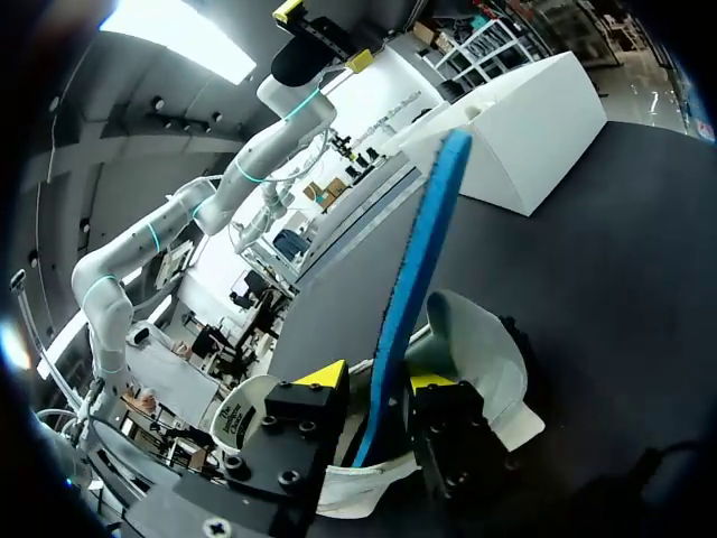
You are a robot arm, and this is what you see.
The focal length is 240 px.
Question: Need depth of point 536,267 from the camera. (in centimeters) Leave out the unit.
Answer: 20.3

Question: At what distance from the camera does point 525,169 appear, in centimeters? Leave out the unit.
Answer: 22.0

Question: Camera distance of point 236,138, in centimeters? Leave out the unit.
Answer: 328.2

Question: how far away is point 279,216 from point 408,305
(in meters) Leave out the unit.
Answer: 1.735

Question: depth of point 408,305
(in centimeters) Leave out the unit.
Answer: 8.5

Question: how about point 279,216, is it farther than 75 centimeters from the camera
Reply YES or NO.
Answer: YES

